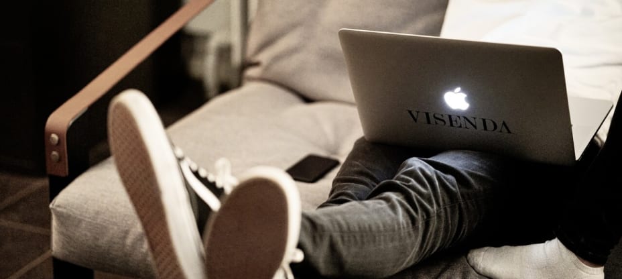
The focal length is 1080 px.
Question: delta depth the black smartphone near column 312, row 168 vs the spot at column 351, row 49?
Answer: 0.28 m

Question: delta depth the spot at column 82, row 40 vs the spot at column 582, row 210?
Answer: 0.95 m

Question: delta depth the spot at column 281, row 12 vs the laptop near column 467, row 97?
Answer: 0.66 m

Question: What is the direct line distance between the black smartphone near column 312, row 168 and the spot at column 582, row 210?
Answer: 0.53 m

